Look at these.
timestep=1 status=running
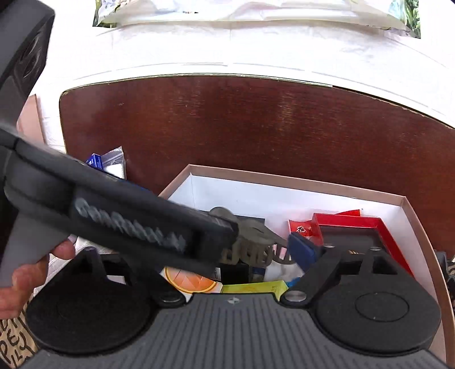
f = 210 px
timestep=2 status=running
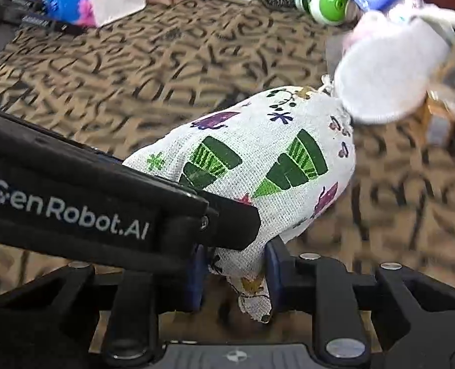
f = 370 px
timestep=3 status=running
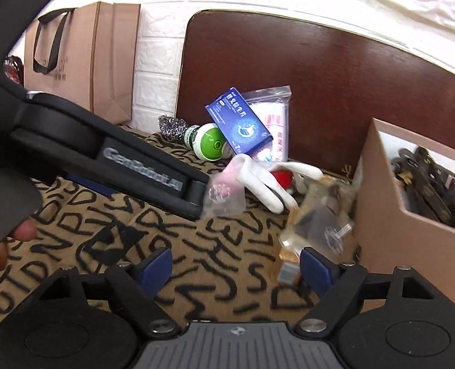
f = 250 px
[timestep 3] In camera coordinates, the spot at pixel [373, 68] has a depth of 303 mm.
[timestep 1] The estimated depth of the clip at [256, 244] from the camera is 184 mm.
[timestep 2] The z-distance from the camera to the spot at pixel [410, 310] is 67 mm.
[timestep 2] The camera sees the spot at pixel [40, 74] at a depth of 392 mm.
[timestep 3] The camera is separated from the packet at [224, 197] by 283 mm.
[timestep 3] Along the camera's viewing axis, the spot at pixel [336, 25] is 318 mm out.
